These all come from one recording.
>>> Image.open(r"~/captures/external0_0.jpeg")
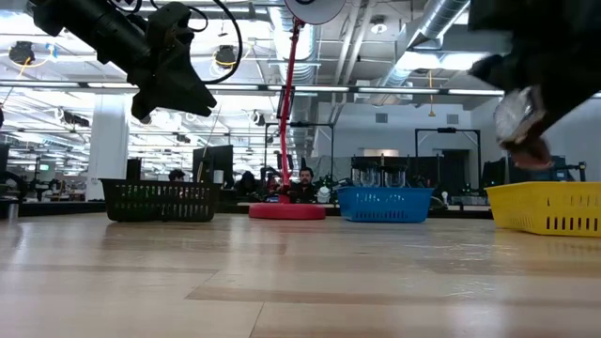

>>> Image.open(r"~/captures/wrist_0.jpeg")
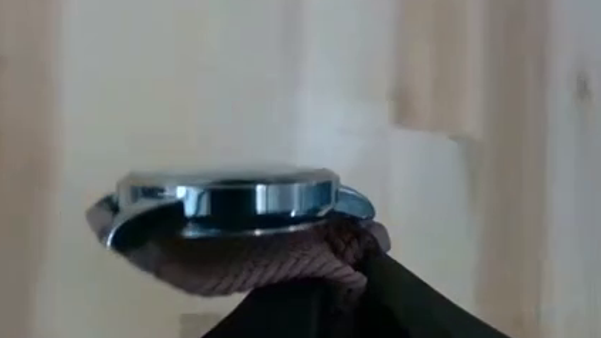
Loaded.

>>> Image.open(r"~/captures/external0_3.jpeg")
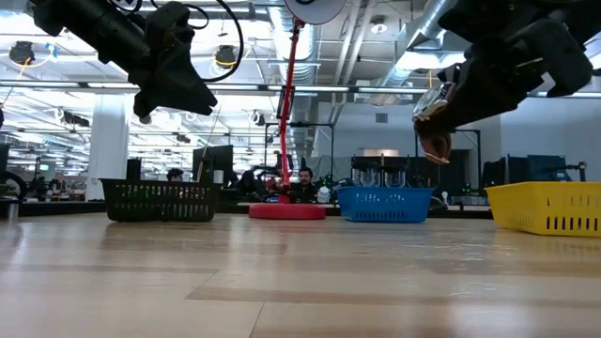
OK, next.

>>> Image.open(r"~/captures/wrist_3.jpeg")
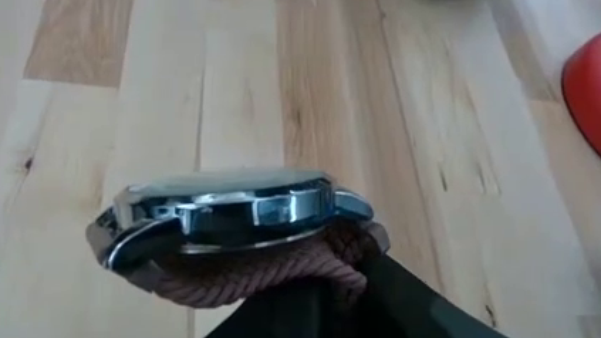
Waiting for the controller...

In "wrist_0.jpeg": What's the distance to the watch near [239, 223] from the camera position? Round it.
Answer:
8 centimetres
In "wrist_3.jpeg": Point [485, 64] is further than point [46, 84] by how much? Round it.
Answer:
10 centimetres
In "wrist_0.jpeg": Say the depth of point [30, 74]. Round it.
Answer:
17 centimetres
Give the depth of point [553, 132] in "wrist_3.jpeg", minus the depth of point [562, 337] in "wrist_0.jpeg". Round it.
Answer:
9 centimetres
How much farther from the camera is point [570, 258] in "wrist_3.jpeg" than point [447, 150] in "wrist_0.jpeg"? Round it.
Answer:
5 centimetres
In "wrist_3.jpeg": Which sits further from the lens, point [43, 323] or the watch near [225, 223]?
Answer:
point [43, 323]
